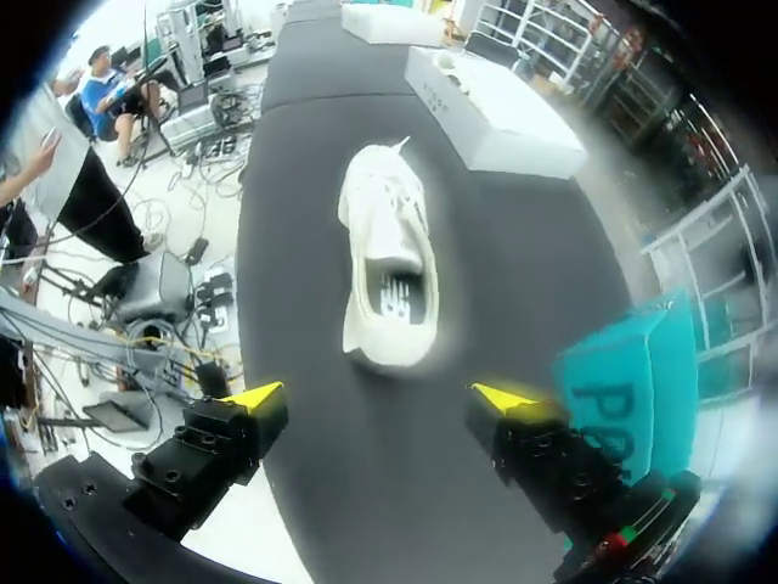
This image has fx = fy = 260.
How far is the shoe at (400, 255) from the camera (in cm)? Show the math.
Real span ≈ 7.2 cm
Opposite edges: (352, 257), (433, 254)
Span in the image = √((433 − 352)² + (257 − 254)²) = 81 px
Depth = focal length × real span ÷ span in the image = 260 × 7.2 ÷ 81 = 23.1 cm
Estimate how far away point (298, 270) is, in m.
0.297
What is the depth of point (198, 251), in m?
1.038
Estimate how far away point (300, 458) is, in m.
0.231
